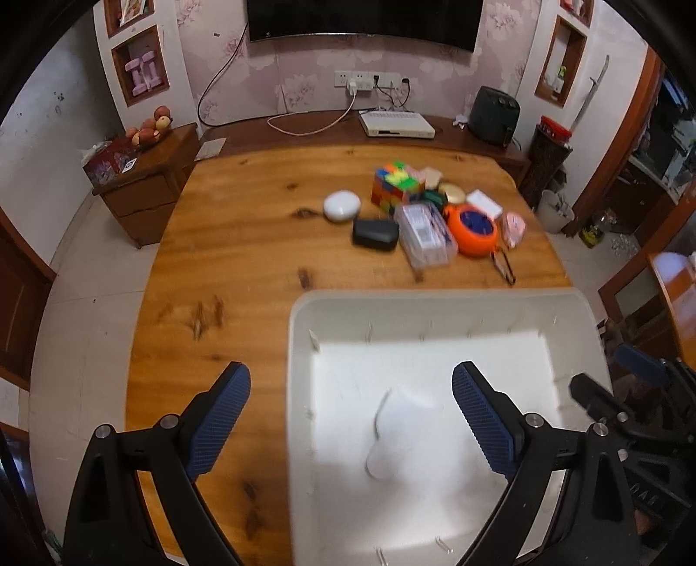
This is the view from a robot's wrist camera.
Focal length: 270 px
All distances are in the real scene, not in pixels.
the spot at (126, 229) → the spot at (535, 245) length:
1.60 m.
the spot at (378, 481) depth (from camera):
0.20 m.
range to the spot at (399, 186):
0.32 m.
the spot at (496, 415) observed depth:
0.07 m.
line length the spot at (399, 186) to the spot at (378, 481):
0.34 m.
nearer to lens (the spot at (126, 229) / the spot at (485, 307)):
The spot at (485, 307).
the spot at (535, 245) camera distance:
0.36 m.
